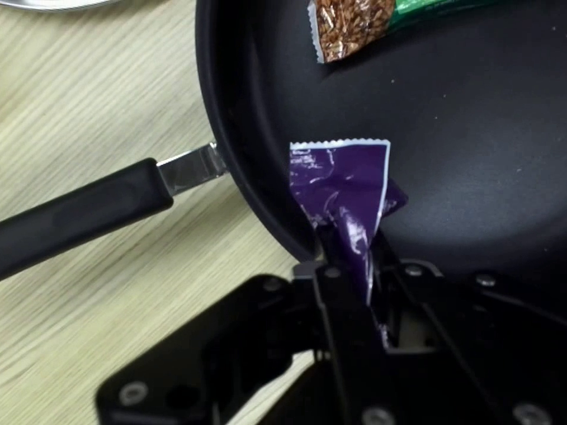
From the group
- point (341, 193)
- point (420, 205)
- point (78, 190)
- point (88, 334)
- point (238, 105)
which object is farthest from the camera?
point (88, 334)

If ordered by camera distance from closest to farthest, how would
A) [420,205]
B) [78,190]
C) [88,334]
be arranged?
1. [78,190]
2. [420,205]
3. [88,334]

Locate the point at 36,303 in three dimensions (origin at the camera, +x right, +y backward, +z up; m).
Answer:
(-0.167, -0.287, -0.062)

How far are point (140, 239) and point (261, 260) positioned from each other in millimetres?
80

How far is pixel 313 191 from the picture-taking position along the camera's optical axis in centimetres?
16.2

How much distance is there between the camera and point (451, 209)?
0.861 feet

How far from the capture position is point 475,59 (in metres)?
0.252

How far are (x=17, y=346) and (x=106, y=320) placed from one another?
68 millimetres

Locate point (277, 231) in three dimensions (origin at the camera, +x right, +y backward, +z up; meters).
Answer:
(-0.003, -0.207, -0.009)

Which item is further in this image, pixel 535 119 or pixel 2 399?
pixel 2 399

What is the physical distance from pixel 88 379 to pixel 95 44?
22.1cm

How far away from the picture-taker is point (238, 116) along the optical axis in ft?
0.778

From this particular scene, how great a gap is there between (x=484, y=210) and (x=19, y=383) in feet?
1.074

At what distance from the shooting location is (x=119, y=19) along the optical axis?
263mm

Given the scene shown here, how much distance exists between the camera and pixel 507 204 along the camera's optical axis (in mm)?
260

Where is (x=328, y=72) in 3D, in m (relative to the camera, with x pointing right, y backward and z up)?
(0.026, -0.256, 0.083)

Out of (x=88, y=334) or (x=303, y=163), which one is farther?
(x=88, y=334)

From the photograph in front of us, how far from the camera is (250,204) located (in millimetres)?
207

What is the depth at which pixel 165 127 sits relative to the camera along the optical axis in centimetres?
26.9

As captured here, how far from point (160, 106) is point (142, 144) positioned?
27 mm

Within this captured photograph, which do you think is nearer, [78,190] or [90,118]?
[78,190]

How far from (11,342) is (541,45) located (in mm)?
383

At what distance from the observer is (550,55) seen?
0.249 m
